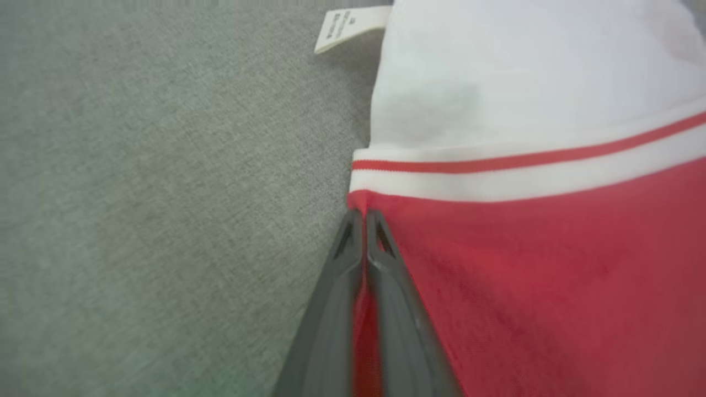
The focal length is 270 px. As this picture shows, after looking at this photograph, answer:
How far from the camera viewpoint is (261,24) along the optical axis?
13.1 cm

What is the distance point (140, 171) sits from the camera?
9.6cm

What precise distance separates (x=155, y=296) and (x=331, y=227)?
0.06m

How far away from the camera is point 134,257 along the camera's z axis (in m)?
0.09

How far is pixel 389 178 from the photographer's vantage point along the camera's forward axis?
0.10 meters

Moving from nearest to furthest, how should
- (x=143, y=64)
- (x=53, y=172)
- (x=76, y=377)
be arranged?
(x=76, y=377) < (x=53, y=172) < (x=143, y=64)

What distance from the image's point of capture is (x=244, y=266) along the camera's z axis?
0.289ft

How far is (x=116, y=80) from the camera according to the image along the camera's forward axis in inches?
4.34

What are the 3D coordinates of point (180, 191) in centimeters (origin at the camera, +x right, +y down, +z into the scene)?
(-6.1, 0.0, 9.4)

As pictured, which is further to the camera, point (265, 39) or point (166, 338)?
point (265, 39)

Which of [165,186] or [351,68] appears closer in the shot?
[165,186]

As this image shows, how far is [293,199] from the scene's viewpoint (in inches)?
3.86

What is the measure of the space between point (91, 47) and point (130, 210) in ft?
0.29

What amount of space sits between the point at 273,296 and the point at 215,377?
27mm

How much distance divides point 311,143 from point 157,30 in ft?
0.32

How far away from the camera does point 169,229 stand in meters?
0.09

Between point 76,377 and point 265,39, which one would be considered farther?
point 265,39

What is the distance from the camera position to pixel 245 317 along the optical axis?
8.3 centimetres

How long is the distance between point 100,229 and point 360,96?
10.9 cm

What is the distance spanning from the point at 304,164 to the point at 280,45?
65 mm

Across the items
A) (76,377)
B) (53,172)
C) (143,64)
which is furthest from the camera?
(143,64)

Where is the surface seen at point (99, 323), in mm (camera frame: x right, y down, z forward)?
(-76, 41, 77)

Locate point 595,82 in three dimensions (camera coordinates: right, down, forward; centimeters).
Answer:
(11.3, -5.0, 12.1)
